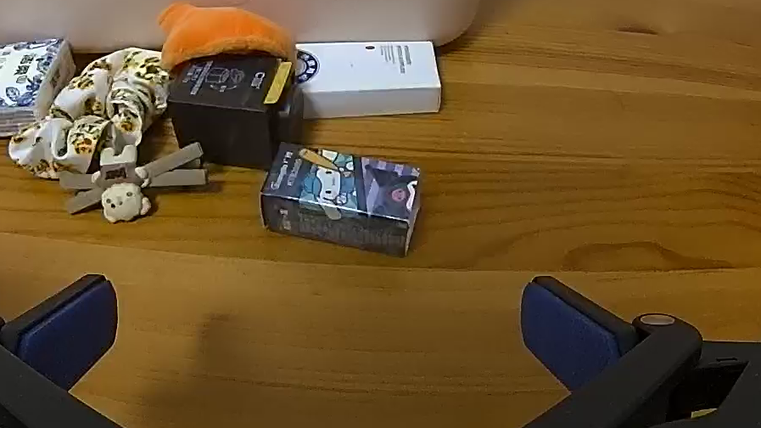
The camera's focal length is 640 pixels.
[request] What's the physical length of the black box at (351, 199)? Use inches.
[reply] 1.9 inches
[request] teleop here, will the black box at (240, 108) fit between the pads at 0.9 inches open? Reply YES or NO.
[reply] NO
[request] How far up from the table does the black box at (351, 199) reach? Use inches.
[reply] 0.9 inches
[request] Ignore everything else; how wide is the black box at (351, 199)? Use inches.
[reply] 1.1 inches
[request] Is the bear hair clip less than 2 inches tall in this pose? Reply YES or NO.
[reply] YES
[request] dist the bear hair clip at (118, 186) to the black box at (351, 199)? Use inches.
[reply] 3.3 inches
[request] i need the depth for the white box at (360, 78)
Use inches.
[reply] 9.6 inches
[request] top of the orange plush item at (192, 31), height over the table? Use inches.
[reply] 1.7 inches
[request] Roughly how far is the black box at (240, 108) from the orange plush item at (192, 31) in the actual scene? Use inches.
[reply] 1.4 inches
